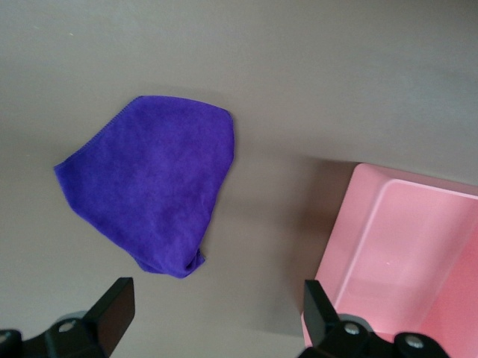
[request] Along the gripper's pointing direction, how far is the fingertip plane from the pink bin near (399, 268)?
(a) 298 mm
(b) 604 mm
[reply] (a) 298 mm
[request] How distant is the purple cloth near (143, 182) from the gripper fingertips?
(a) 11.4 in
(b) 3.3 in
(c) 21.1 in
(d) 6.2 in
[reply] (a) 11.4 in
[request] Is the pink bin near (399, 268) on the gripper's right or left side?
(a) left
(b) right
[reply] (b) right
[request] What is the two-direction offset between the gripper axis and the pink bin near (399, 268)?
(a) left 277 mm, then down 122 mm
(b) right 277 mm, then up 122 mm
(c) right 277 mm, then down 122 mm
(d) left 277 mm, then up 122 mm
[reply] (c) right 277 mm, then down 122 mm
